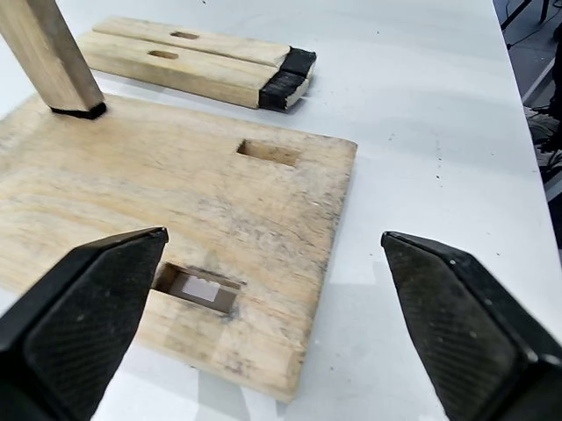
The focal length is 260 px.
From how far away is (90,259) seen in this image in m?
0.08

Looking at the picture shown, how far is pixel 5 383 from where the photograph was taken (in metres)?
0.11

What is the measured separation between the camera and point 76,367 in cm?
12.4

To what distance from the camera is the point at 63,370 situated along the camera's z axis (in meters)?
0.12

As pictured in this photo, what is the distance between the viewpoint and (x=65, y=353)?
12.1 centimetres

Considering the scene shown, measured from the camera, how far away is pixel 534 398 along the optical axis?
0.11 m

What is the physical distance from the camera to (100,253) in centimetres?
7.9
